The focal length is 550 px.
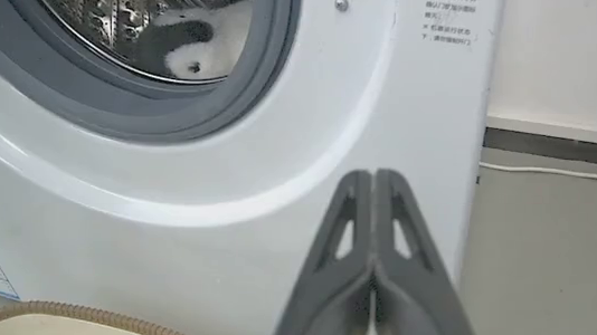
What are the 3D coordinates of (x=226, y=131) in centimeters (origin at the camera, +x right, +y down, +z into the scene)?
(-5.8, -3.0, 45.5)

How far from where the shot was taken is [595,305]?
681 mm

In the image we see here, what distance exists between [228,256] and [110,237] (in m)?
0.13

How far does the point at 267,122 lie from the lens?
0.43 m

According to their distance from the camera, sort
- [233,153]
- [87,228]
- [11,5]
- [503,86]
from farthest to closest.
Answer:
[503,86]
[87,228]
[11,5]
[233,153]

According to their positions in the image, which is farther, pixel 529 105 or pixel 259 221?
pixel 529 105

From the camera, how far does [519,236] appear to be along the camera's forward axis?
791 mm

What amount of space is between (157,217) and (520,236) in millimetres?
536

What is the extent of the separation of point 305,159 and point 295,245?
83mm

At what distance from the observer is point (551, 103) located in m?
0.87

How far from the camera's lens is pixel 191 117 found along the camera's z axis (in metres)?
0.46

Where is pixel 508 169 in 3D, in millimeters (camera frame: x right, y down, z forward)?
(364, 3, 915)

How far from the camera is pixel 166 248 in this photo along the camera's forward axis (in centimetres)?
54.3

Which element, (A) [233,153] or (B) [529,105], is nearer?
(A) [233,153]

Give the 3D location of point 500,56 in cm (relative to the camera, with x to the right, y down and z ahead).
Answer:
(33.0, -18.3, 86.0)

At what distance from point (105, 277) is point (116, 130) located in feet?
0.65

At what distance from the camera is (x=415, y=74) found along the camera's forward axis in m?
0.34

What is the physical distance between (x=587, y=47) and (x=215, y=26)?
56.9 centimetres

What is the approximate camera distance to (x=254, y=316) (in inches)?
22.08

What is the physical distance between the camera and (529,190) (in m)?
0.87

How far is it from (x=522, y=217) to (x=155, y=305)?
1.806ft

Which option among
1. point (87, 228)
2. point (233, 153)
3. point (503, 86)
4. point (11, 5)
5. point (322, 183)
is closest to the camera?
point (322, 183)

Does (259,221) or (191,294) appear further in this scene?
(191,294)
